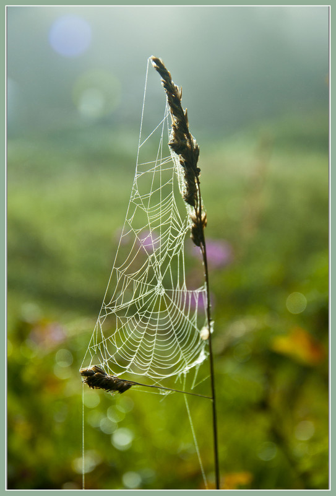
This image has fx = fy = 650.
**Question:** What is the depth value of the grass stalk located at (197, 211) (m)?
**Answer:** Approx. 0.317 metres

